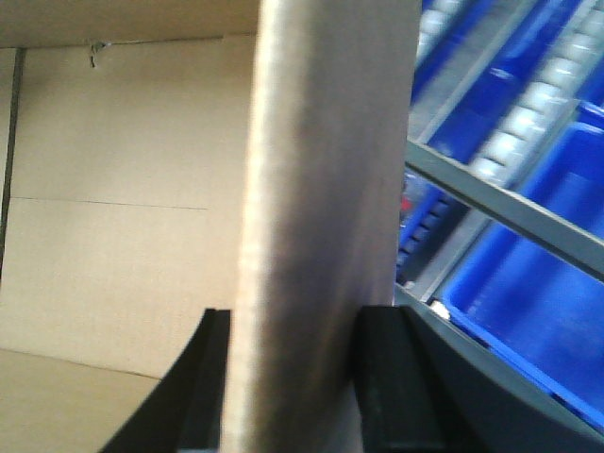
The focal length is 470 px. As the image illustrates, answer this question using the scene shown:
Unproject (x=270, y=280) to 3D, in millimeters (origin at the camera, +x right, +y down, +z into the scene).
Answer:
(-5, 11, 73)

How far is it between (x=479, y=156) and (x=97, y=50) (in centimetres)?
37.8

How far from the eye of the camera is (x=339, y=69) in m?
0.084

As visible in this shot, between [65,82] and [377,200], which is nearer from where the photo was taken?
[377,200]

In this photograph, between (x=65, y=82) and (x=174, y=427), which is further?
(x=65, y=82)

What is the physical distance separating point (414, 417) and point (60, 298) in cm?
36.9

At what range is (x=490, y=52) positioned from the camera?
0.498 m

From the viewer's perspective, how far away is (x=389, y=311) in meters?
0.101

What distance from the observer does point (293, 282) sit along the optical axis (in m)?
0.076

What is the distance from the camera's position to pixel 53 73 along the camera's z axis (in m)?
0.397

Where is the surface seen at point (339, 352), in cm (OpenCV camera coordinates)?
(0.8, 2.9, 9.6)

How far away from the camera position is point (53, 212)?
387 mm

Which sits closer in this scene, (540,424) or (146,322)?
(540,424)

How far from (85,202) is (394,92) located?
1.012 ft

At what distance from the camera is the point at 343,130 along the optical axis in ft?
0.298

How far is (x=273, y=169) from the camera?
0.073 meters

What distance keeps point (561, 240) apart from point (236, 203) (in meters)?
0.332

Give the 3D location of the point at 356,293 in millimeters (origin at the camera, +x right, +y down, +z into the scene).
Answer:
(12, 19, 107)

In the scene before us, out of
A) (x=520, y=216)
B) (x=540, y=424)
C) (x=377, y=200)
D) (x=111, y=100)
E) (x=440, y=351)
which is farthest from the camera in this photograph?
(x=520, y=216)

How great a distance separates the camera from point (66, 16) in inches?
12.96

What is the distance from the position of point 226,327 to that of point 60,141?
35.3cm

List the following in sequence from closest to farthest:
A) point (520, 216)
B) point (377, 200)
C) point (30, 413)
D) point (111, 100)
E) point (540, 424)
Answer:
point (540, 424) → point (377, 200) → point (30, 413) → point (111, 100) → point (520, 216)

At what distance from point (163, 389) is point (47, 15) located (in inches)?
13.20
